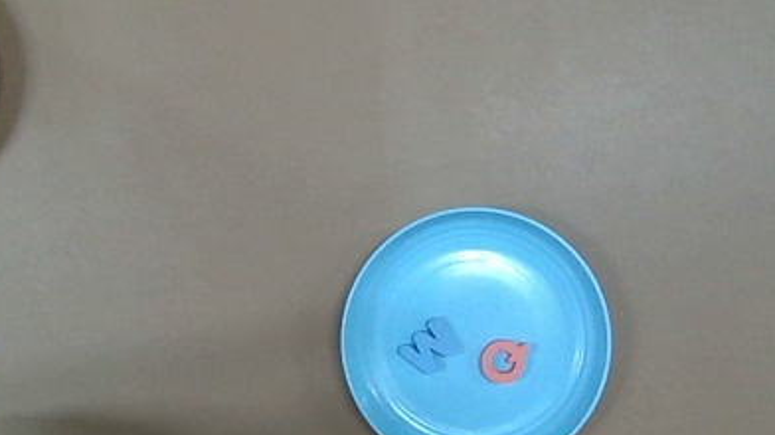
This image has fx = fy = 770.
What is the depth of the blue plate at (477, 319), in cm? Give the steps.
Actual span ≈ 19.7 cm
Opposite edges: (343, 342), (609, 342)
Apparent span = 609 − 343 = 266 px
Depth = focal length × actual span ÷ apparent span = 770 × 19.7 ÷ 266 = 57.0 cm
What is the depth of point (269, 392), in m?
0.597
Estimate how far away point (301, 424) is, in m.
0.595
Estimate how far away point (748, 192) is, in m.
0.571
